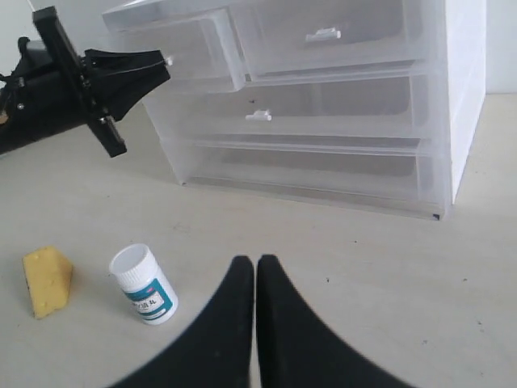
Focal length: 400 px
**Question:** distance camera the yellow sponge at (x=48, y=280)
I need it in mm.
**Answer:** Measured from the camera, the yellow sponge at (x=48, y=280) is 433 mm away.

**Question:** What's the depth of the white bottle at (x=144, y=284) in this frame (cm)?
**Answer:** The range from the camera to the white bottle at (x=144, y=284) is 34.2 cm.

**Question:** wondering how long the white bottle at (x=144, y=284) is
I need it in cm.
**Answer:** Physically, the white bottle at (x=144, y=284) is about 7.6 cm in length.

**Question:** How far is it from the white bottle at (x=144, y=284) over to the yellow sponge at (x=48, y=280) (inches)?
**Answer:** The distance of the white bottle at (x=144, y=284) from the yellow sponge at (x=48, y=280) is about 6.2 in.

